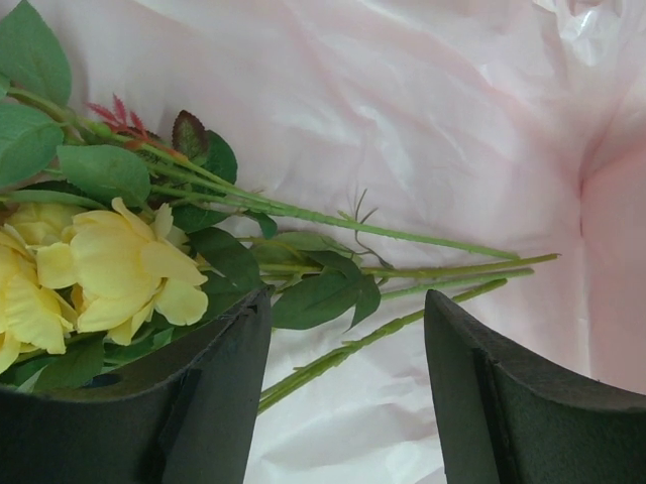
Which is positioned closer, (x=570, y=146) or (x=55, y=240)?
(x=55, y=240)

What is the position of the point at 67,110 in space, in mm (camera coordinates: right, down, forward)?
(-105, -54, 186)

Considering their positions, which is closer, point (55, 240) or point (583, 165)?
point (55, 240)

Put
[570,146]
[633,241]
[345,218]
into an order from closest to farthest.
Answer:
[345,218]
[633,241]
[570,146]

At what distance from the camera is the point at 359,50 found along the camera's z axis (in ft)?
0.947

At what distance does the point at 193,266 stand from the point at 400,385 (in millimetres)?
201

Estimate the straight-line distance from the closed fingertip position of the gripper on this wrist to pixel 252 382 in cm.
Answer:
4.4

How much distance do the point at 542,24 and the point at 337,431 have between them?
329mm

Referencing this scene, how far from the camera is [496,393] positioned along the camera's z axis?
0.076 meters

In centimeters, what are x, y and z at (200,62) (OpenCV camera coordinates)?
(-6.9, -10.2, 25.1)

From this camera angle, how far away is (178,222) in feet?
0.741

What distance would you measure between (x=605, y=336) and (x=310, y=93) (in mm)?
344

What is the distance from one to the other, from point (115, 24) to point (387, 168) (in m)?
0.181

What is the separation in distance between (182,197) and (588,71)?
1.019ft

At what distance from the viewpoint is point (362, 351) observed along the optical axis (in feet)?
1.016

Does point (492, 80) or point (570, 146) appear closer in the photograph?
point (492, 80)

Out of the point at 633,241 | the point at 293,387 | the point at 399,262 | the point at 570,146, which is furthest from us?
the point at 570,146

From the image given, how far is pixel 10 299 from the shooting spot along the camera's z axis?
0.163 meters

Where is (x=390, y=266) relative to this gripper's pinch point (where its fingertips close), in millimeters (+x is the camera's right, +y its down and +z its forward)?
(41, -1, 167)

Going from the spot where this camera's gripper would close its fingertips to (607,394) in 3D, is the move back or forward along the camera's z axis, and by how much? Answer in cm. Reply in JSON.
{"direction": "back", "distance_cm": 8.4}

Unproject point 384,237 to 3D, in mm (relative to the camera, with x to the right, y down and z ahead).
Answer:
(44, -3, 312)

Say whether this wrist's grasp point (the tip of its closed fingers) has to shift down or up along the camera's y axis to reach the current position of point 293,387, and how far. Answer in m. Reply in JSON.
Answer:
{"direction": "down", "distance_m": 0.070}

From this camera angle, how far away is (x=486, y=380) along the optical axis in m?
0.082

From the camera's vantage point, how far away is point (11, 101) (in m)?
0.176

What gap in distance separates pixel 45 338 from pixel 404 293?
0.734 feet

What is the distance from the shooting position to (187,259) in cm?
19.1

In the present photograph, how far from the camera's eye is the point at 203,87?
0.253 metres
